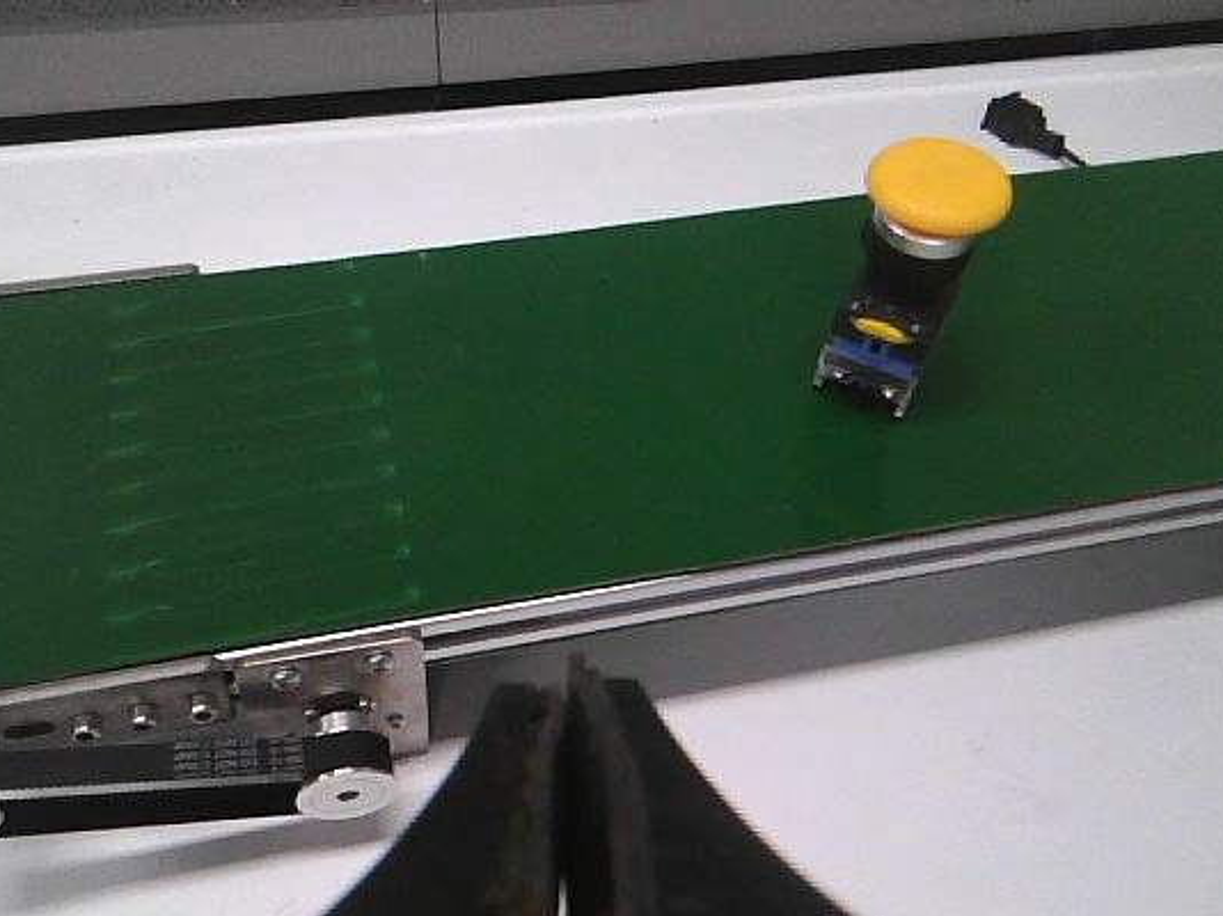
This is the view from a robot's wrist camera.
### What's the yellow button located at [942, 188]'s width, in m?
0.036

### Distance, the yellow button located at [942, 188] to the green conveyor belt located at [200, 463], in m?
0.221

